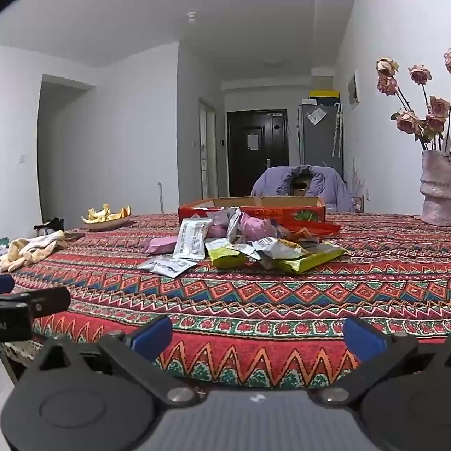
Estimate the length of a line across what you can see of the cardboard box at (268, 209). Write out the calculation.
True size ≈ 32.5 cm
Opposite edges: (178, 209), (325, 209)
Size in the image = 325 - 178 = 147 px
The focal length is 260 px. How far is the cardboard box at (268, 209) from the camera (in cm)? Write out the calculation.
Depth = focal length · true size / size in the image = 260 · 32.5 / 147 = 57.5 cm
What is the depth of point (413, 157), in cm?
110.1
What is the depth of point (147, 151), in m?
2.866
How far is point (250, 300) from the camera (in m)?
0.299
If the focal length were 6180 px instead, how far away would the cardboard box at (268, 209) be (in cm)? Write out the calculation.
Depth = focal length · true size / size in the image = 6180 · 32.5 / 147 = 1366.3 cm
